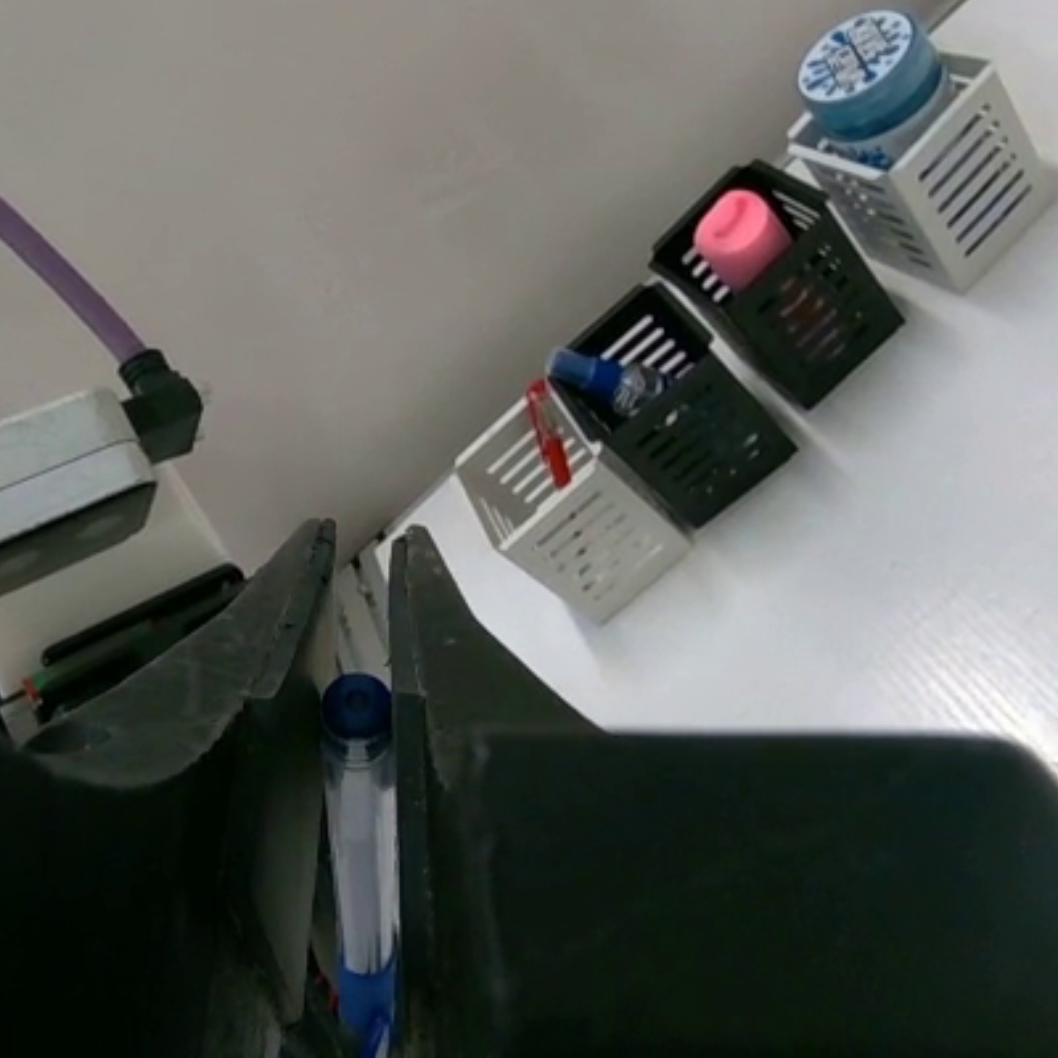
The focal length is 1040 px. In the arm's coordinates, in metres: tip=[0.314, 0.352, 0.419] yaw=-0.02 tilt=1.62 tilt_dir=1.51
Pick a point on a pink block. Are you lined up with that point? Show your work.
Pink block: at (739, 234)
Going straight down, the gripper lands: right of the picture
Gap right in the picture ≈ 0.008 m, after correcting for the viewing angle (in raw pixels, the point is left of the landing spot)
Gap up in the picture ≈ 0.353 m
Picture right, in the arm's axes = (cos(yaw), sin(yaw)) = (cos(-0.02), sin(-0.02)) = (1.000, -0.020)
Picture up, in the arm's axes = (-sin(yaw), cos(yaw)) = (0.020, 1.000)
Move = gap right × picture right + gap up × picture up = 0.008 × (1.000, -0.020) + 0.353 × (0.020, 1.000) = (0.015, 0.353) m
New position = tip + move = (0.314, 0.352) + (0.015, 0.353) = (0.329, 0.705) m
Distance to move = √(0.015² + 0.353²) = 0.353 m
Lined up (within 0.02 m)? 0.353 ≥ 0.02, so no
